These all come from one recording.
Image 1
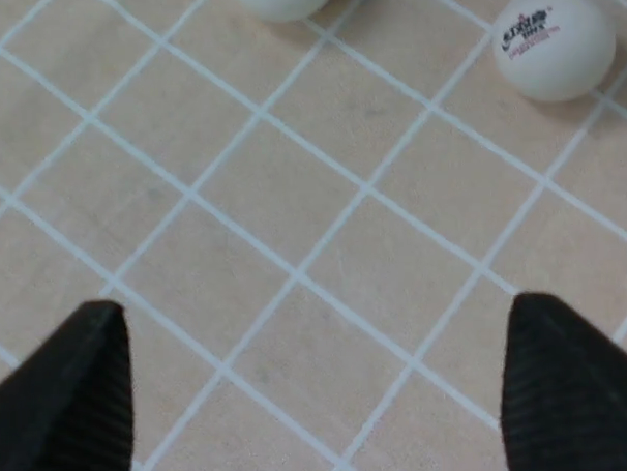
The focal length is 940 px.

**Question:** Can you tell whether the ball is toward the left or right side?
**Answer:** Right.

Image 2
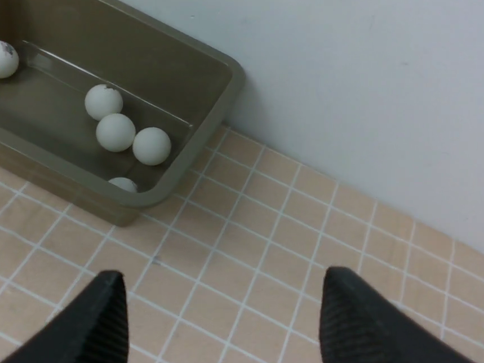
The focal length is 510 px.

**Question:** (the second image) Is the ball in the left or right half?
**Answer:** Left.

